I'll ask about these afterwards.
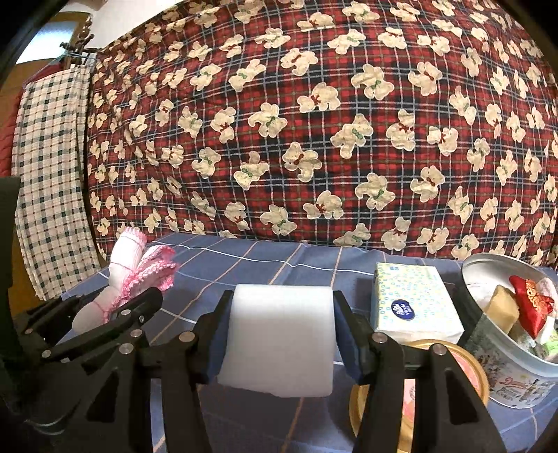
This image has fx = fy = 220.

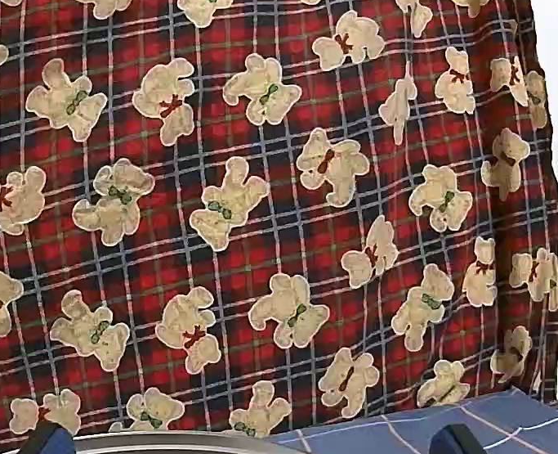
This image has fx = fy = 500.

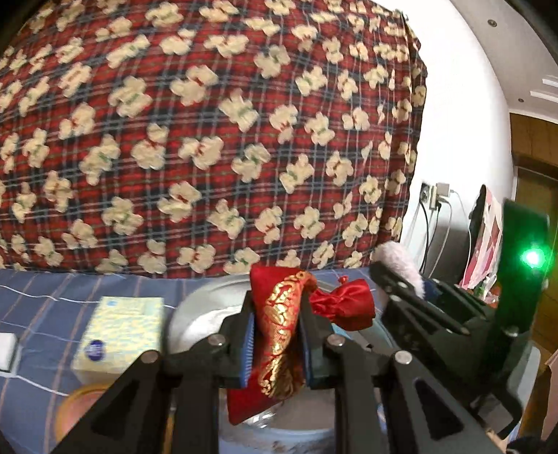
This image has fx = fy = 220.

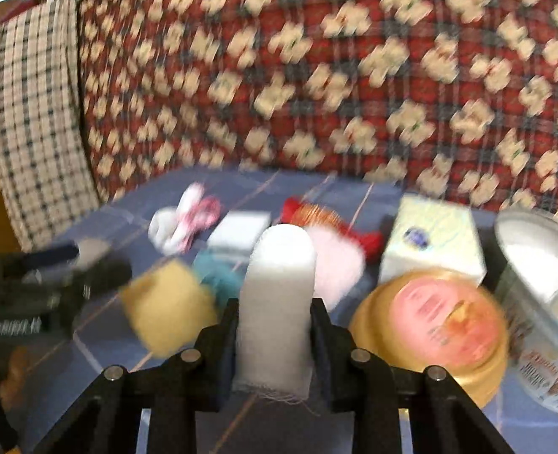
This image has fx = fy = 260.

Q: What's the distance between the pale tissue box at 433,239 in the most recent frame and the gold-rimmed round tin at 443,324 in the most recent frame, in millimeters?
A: about 96 mm
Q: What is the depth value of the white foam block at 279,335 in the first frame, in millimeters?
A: about 93 mm
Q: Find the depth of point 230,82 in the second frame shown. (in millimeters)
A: about 461 mm
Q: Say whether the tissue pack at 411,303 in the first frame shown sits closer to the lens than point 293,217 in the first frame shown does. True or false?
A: true
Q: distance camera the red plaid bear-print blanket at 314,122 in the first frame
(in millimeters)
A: about 335 mm
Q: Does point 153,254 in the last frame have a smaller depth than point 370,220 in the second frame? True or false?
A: true
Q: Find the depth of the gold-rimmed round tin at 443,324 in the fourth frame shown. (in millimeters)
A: about 126 mm
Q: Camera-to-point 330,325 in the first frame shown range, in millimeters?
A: about 94 mm
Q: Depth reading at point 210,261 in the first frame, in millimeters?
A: about 388 mm
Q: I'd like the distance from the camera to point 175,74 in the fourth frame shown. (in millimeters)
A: about 480 mm
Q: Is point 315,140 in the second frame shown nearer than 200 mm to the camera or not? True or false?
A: false
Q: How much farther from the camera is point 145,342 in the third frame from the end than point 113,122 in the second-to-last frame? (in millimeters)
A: 183 mm
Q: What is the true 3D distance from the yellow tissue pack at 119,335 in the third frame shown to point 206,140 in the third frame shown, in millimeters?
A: about 320 mm
